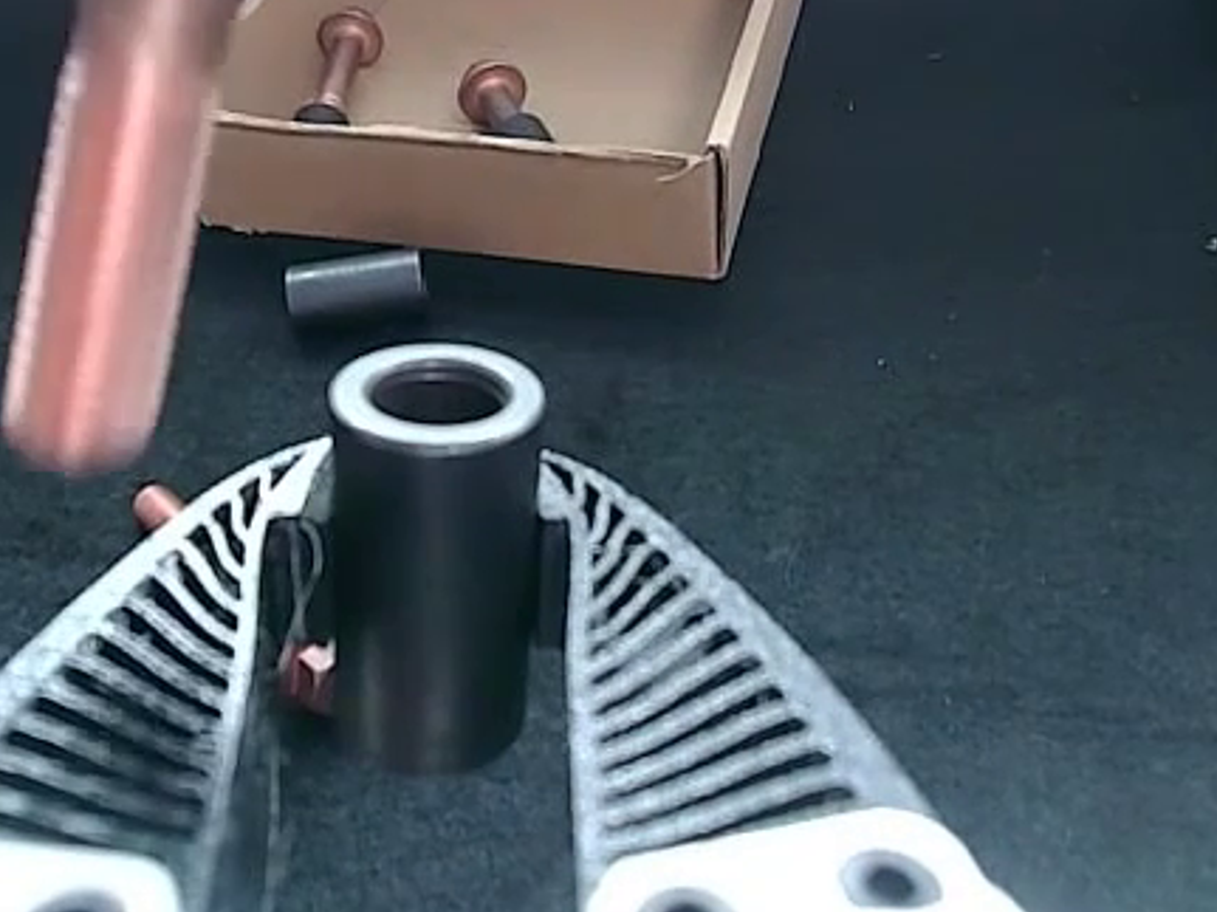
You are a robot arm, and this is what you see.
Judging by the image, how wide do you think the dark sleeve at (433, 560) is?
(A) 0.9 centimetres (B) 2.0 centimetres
(B) 2.0 centimetres
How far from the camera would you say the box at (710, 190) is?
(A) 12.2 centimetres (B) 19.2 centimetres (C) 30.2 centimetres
(C) 30.2 centimetres
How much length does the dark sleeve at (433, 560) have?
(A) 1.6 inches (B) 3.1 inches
(A) 1.6 inches
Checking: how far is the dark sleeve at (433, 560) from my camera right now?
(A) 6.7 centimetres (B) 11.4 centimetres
(B) 11.4 centimetres
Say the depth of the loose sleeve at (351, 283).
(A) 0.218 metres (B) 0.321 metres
(B) 0.321 metres
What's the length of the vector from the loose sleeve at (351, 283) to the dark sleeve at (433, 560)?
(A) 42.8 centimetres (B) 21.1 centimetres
(B) 21.1 centimetres
